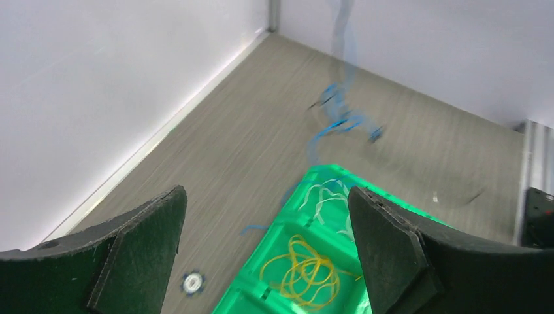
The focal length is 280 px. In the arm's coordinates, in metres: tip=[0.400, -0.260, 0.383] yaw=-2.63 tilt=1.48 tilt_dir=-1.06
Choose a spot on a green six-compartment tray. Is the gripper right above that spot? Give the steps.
Green six-compartment tray: pixel (251, 297)
Spot straight below the gripper: (268, 291)
Error right in the picture ≈ -0.024 m
Error up in the picture ≈ -0.006 m
Picture right, in the arm's axes = (cos(yaw), sin(yaw)) = (cos(-2.63), sin(-2.63)) = (-0.872, -0.490)
Picture up, in the arm's axes = (-sin(yaw), cos(yaw)) = (0.490, -0.872)
Move = error right × picture right + error up × picture up = -0.024 × (-0.872, -0.490) + (-0.006) × (0.490, -0.872) = (0.018, 0.017) m
Target = tip + move = (0.400, -0.260) + (0.018, 0.017) = (0.418, -0.243) m
Distance to move = √(0.018² + 0.017²) = 0.025 m
Lined up (within 0.02 m)? 0.025 ≥ 0.02, so no
